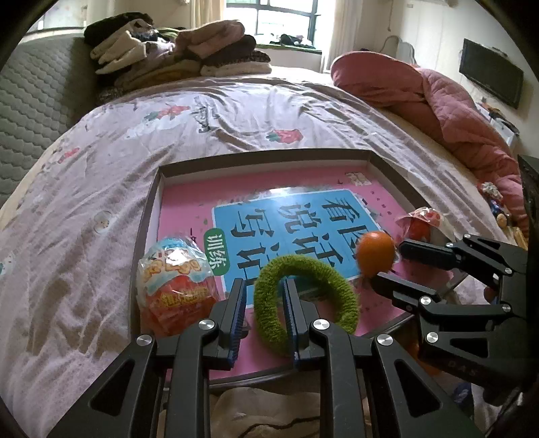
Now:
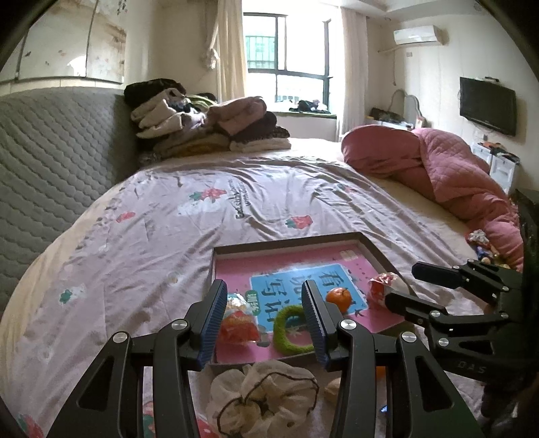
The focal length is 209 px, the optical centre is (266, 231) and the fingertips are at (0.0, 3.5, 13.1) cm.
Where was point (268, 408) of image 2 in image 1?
out of view
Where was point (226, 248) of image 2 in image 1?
[178, 166]
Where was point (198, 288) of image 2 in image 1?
[135, 231]
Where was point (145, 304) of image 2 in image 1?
[61, 267]
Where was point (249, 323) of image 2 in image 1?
[204, 300]
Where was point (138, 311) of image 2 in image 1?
[54, 280]
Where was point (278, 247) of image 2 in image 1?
[257, 162]
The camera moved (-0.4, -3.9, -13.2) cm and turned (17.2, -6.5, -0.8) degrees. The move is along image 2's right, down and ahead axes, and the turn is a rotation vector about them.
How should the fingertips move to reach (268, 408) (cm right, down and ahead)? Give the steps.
In image 1: out of view, so can't triangulate
Depth ~ 15.0 cm
Right of the camera ~ 0.2 cm
Down from the camera ~ 17.5 cm
From the fingertips = (right, down, depth) - fingertips = (0.2, 17.5, 15.0) - (0.0, 3.5, 13.1) = (0.2, 14.0, 1.9) cm
Would closing now pinch that exact spot? no
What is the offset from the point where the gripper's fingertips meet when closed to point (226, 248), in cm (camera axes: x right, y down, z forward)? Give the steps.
In image 1: (178, 166)
Lens distortion: too large to triangulate
Depth ~ 38.0 cm
Right of the camera ~ -7.3 cm
Down from the camera ~ 3.3 cm
From the fingertips = (right, down, depth) - fingertips = (-7.3, 3.3, 38.0) - (0.0, 3.5, 13.1) = (-7.3, -0.2, 24.9) cm
Would closing now pinch that exact spot? no
